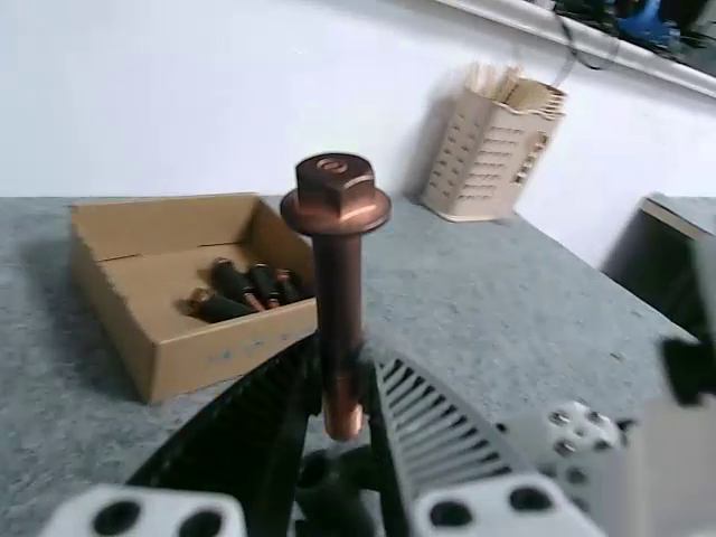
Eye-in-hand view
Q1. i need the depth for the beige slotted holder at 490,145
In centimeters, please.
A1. 62.2 centimeters.

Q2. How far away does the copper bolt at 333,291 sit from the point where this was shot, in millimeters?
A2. 110 millimeters.

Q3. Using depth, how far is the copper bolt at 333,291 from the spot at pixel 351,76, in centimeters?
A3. 49.5 centimeters.

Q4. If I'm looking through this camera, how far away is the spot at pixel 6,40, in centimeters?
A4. 37.2 centimeters.

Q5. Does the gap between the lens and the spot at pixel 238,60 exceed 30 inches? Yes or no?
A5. No.

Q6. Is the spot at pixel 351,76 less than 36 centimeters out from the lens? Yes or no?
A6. No.

